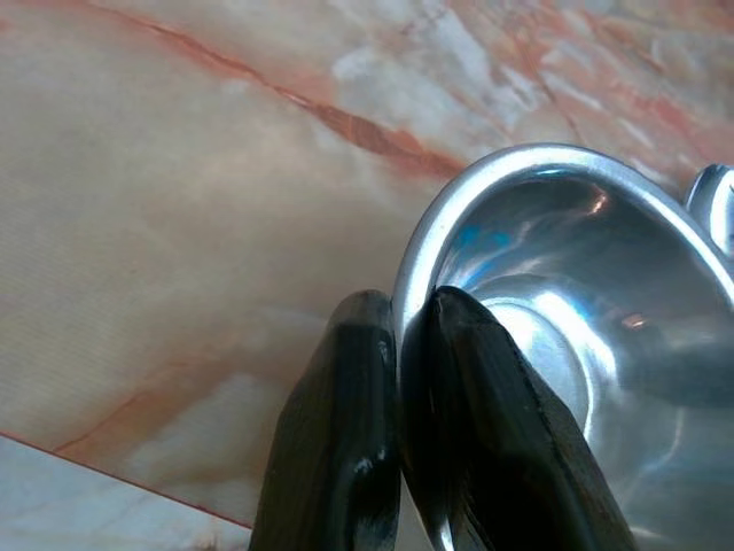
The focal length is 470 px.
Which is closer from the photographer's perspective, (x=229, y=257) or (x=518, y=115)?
(x=229, y=257)

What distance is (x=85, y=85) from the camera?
0.516ft

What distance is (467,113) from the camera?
215mm

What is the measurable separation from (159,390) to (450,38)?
0.708 ft

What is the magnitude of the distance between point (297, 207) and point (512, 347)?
0.344 ft

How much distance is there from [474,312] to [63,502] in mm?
99

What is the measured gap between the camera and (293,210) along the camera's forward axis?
0.520ft

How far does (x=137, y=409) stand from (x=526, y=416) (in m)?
0.098

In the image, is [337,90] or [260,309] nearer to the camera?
[260,309]

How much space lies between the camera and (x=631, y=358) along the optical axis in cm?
15.0

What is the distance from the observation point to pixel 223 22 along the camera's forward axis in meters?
0.193

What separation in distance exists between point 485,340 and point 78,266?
11.4 cm

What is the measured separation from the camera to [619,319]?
5.96 inches

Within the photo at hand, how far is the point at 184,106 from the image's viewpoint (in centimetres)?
16.5

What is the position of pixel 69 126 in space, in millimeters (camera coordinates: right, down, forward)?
(-96, -47, 148)

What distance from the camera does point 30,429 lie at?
10.8cm

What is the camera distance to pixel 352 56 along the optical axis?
207 mm

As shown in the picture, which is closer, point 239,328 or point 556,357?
point 239,328

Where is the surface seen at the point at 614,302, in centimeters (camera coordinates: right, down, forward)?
(8.0, 0.9, 15.1)

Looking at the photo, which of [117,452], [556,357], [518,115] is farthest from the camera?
[518,115]

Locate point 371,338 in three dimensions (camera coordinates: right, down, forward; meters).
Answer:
(0.000, 0.010, 0.071)

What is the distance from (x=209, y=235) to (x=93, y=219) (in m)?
0.033

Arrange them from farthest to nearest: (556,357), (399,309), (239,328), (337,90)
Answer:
(337,90), (556,357), (239,328), (399,309)
